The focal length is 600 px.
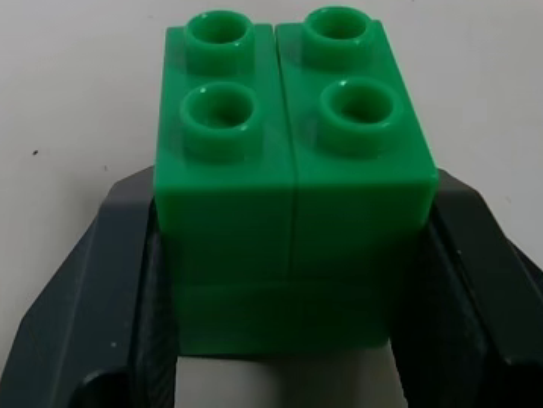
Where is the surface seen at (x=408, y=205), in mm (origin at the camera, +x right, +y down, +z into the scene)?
(16, 0, 71)

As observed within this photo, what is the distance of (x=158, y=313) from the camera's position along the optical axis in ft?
0.225

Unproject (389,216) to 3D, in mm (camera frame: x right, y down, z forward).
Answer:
(14, 1, 72)

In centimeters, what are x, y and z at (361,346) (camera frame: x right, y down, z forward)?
(1.3, 2.0, 8.9)

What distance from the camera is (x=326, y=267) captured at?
78mm

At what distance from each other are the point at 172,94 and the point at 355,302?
3.8 cm

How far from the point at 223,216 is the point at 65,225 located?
0.041 meters

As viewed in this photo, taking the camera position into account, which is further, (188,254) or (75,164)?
(75,164)

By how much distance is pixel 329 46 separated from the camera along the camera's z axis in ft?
0.258

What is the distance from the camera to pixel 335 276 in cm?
7.9

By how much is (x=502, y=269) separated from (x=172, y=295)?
41 mm

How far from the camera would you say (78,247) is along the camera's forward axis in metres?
0.072

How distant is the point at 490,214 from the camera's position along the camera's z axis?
7.5 cm

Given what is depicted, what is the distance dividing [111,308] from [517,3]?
0.512 ft

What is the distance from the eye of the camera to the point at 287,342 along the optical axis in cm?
8.8

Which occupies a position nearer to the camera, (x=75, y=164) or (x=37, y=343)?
(x=37, y=343)

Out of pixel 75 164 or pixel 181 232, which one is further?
pixel 75 164

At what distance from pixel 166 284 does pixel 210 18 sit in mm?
37

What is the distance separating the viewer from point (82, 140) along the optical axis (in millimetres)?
114

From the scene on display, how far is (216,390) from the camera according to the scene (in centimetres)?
8.3
